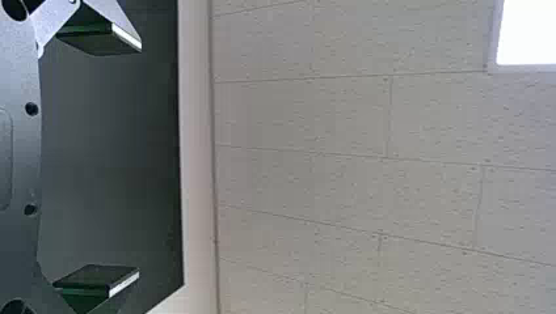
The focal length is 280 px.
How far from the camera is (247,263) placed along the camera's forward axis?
1.39m

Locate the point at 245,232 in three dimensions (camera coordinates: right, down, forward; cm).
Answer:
(-14.8, 35.1, 136.1)

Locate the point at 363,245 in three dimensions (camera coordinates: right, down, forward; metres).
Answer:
(0.344, 0.340, 1.115)

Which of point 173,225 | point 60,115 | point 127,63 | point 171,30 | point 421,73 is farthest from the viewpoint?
point 173,225

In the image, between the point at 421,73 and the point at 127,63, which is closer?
the point at 127,63

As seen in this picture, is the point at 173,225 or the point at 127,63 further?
the point at 173,225

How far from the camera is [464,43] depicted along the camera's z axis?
87.7cm

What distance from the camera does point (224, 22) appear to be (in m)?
1.24

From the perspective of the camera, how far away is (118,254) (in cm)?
93.7

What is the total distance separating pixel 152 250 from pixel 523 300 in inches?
50.29

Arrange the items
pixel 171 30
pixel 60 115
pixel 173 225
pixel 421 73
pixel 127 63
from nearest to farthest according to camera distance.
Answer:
pixel 60 115, pixel 127 63, pixel 421 73, pixel 171 30, pixel 173 225

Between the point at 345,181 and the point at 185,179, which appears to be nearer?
the point at 345,181

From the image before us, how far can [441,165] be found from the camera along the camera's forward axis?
95.6 cm

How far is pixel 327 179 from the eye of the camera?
1142 millimetres

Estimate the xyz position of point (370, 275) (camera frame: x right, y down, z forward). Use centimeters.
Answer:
(37.2, 46.3, 112.2)

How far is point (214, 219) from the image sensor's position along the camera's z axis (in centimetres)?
142.1

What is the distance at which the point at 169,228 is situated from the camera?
112.2 cm

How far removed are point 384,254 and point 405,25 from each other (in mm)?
828

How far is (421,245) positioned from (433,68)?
24.35 inches

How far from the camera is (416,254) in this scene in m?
1.03

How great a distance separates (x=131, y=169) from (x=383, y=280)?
101.6cm

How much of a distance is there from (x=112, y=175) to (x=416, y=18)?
1.10 m

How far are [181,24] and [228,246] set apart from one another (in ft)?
3.38
